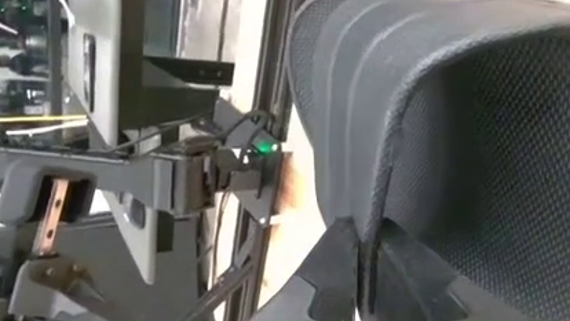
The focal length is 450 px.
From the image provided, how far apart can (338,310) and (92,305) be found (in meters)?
0.278

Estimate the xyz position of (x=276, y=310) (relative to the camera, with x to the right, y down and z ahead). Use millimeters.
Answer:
(-1, 21, 63)

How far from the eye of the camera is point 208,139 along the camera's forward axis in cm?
58.3

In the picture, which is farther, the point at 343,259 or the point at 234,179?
the point at 234,179

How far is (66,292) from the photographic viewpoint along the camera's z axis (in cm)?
29.1

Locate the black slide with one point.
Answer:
[536, 174]

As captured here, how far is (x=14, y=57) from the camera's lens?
3.179 metres

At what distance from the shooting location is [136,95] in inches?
34.84

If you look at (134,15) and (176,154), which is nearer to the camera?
(176,154)

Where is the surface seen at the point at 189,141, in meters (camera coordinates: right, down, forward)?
(-0.117, -0.024, 0.567)

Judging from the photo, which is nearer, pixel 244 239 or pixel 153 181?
pixel 153 181

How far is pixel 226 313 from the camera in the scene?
0.742 metres

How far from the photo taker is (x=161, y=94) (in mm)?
920

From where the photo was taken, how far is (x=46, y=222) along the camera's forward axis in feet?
0.943

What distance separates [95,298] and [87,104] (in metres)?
0.845

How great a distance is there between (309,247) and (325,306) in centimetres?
49.5

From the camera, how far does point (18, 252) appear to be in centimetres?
28.4

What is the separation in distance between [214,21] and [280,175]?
267.5 cm
